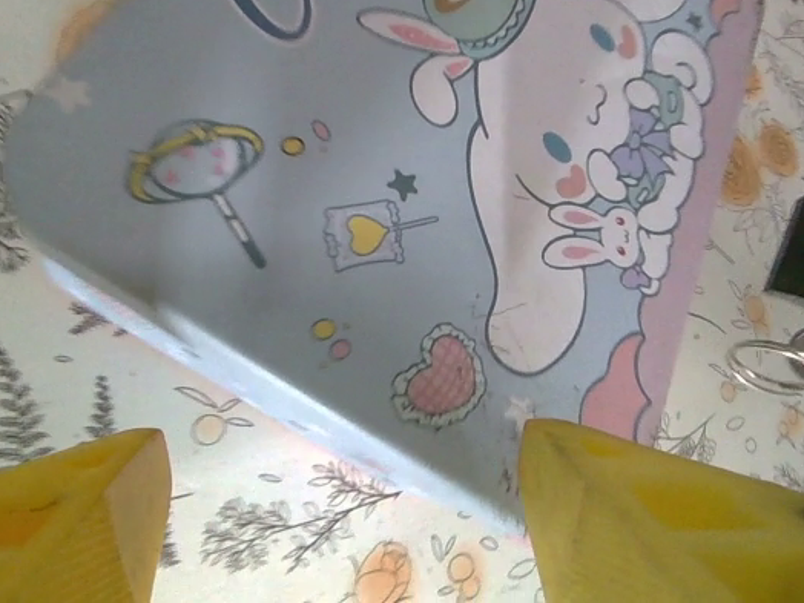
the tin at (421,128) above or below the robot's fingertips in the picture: Above.
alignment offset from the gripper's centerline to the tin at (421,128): 1.4 cm to the right and 4.1 cm up.
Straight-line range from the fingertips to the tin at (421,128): 5.9 cm.
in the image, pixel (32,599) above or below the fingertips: Below.
